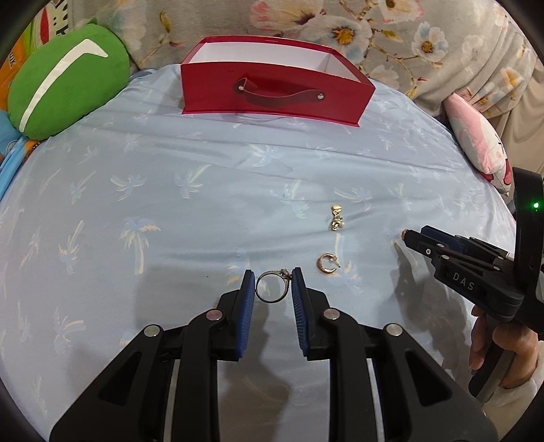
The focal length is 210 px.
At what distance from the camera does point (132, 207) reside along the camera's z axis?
0.576 feet

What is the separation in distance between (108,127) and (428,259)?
0.516 metres

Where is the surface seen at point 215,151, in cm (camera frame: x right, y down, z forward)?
(-6.8, -8.4, 23.7)

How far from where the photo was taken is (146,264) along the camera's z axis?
147 millimetres

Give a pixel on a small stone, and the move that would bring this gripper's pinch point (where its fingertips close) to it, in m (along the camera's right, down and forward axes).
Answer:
(272, 286), offset (0.001, 0.016, 0.025)

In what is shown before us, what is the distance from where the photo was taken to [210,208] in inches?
7.44

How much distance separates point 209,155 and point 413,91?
0.742 meters

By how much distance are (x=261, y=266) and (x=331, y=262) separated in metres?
0.060

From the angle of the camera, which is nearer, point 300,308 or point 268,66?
point 300,308

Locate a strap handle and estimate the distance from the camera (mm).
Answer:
(272, 92), 288 mm

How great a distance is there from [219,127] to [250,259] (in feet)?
0.667

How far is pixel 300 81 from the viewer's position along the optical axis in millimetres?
274

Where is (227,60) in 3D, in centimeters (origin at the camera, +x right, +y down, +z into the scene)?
(-11.2, -40.4, 40.5)

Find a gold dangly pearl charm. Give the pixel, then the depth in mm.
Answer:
(336, 218), 202 mm

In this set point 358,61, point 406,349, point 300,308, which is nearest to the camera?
point 406,349

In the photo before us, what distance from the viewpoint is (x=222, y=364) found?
0.115 m

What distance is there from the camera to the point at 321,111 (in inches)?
12.91

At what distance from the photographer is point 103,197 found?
17.6 centimetres

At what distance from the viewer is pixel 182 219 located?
6.98 inches

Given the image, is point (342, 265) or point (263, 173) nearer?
point (342, 265)

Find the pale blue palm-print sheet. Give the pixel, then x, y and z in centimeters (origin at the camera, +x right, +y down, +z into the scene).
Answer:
[170, 204], at (-9.7, -1.6, 18.5)
